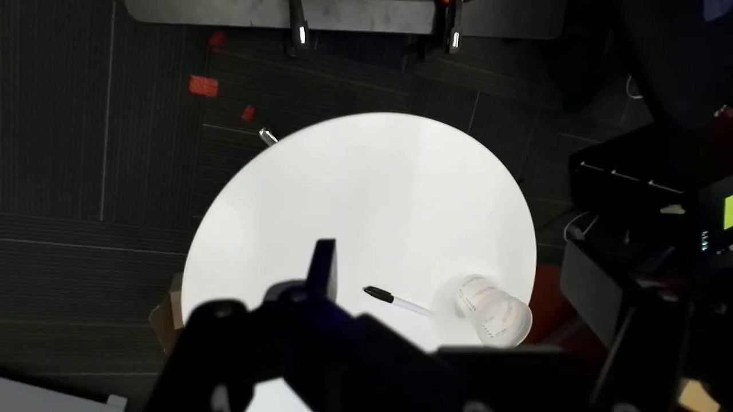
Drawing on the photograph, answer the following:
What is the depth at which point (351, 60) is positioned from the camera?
125.8cm

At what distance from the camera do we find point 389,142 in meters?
0.63

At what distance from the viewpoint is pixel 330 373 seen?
3.77 inches

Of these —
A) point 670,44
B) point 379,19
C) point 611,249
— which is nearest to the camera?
point 379,19

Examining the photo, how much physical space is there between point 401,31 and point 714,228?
42.60 inches

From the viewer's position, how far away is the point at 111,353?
51.48 inches

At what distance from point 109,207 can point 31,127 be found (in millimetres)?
268

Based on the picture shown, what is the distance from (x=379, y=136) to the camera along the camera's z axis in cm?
62.2

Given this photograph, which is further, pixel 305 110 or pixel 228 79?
pixel 305 110

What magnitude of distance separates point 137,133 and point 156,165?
97mm

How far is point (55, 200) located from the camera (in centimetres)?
114.4

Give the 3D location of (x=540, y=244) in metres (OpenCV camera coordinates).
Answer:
(0.693, 0.150, 1.702)

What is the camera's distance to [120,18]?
3.488 ft

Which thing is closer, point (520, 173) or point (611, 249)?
point (520, 173)

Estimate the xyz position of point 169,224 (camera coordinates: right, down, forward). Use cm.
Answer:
(-59.3, 4.9, 124.3)

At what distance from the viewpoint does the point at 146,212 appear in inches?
47.86

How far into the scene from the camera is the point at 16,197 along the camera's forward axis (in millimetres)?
1118

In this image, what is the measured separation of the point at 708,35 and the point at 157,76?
1336 millimetres

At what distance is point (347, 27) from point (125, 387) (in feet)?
4.50

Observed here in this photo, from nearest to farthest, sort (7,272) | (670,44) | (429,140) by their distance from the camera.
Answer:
1. (429,140)
2. (670,44)
3. (7,272)

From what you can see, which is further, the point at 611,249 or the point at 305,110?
the point at 611,249

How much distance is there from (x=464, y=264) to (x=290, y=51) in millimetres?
448

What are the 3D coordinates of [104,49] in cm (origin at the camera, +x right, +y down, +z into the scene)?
(-67.7, -40.4, 107.4)
